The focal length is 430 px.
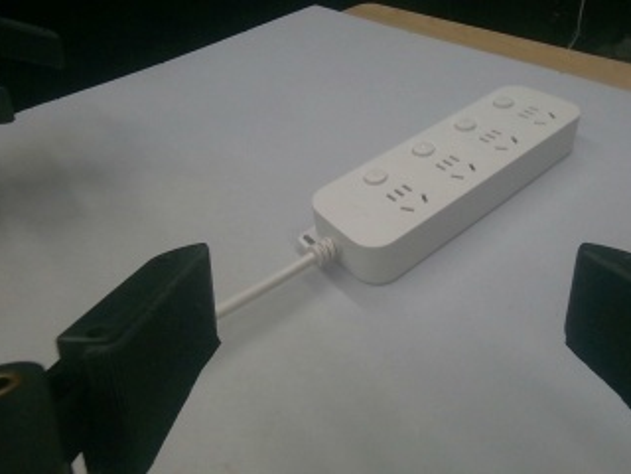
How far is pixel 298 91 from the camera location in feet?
1.453

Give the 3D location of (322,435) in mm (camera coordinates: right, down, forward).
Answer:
(3, 89, 193)

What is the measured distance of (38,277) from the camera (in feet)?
0.968

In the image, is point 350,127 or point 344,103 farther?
point 344,103

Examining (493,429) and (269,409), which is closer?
(493,429)

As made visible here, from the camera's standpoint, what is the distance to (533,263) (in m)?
0.243

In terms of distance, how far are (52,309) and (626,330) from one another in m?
0.295

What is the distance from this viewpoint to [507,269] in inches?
9.53

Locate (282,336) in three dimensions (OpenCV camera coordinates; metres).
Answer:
(-0.017, 0.054, 0.233)

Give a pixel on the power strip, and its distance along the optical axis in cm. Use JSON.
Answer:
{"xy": [454, 178], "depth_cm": 25.7}

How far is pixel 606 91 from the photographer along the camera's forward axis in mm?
363

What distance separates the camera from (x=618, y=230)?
251mm

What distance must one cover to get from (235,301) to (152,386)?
160 millimetres

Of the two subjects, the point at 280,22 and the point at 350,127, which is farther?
the point at 280,22

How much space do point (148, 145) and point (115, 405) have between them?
0.381 metres

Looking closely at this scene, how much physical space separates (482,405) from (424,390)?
0.026m

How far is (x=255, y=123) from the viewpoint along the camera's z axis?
0.407 metres

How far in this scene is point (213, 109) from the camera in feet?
1.439
